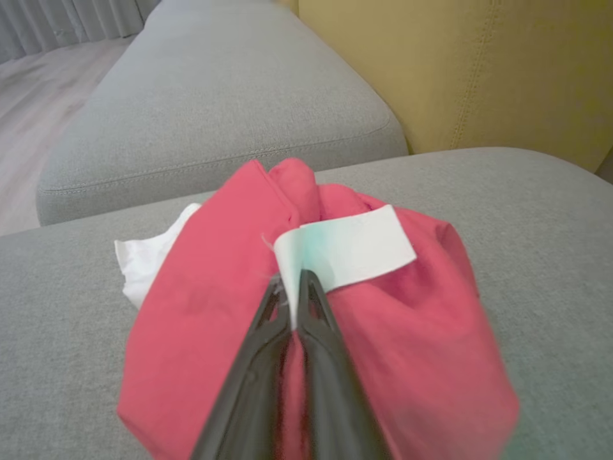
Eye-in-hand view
Operator: Depth of the spot at (172, 295) from the viewer (mm)?
Robot: Around 134 millimeters.
Operator: What's the depth of the spot at (556, 298) in this frame (mm)?
Robot: Around 186 millimeters.
Operator: Checking: how far is the spot at (89, 333) from my camera right now (mm)?
Robot: Around 175 millimeters.
